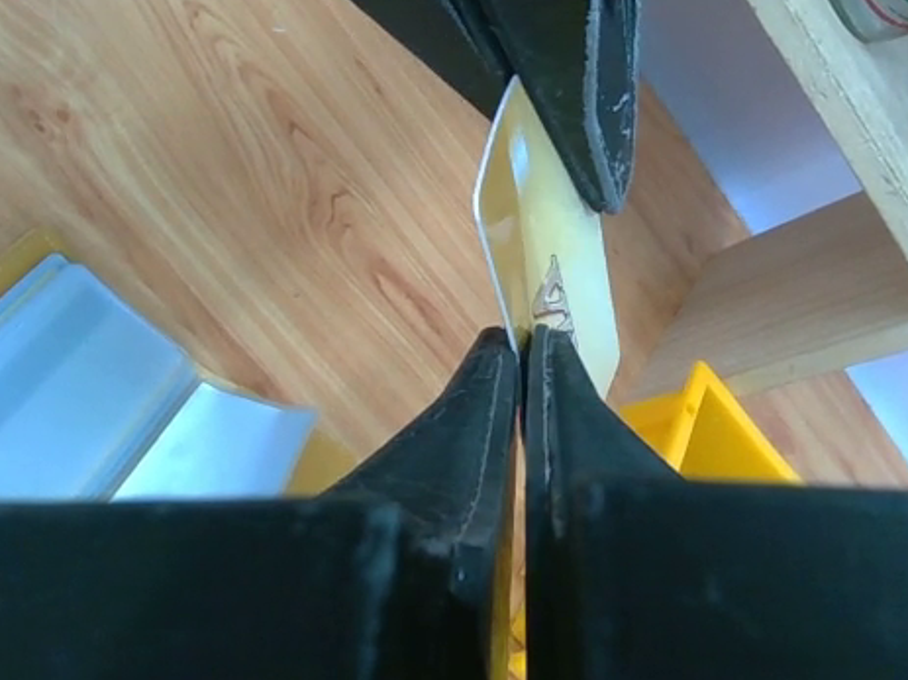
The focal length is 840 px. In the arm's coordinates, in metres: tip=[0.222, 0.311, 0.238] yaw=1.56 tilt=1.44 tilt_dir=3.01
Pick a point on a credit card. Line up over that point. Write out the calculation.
Credit card: at (540, 226)
Spot straight below the gripper: (83, 541)
Error right in the picture ≈ -0.001 m
Error up in the picture ≈ 0.018 m
Picture right, in the arm's axes = (cos(yaw), sin(yaw)) = (cos(1.56), sin(1.56)) = (0.011, 1.000)
Picture up, in the arm's axes = (-sin(yaw), cos(yaw)) = (-1.000, 0.011)
Move = error right × picture right + error up × picture up = -0.001 × (0.011, 1.000) + 0.018 × (-1.000, 0.011) = (-0.018, -0.001) m
Target = tip + move = (0.222, 0.311) + (-0.018, -0.001) = (0.204, 0.310) m
Length of the move = √((-0.018)² + (-0.001)²) = 0.018 m
Lined up before the move (within 0.02 m)? 0.018 < 0.02, so yes
